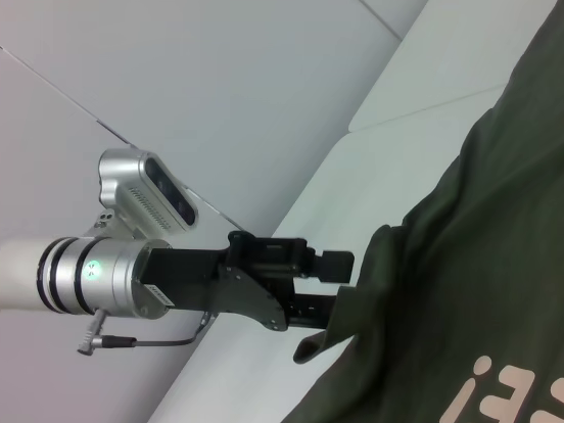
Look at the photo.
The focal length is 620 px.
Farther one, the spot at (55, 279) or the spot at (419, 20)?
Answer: It would be the spot at (419, 20).
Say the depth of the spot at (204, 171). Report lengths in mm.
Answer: Approximately 945 millimeters.
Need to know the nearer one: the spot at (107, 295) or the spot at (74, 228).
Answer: The spot at (107, 295) is nearer the lens.
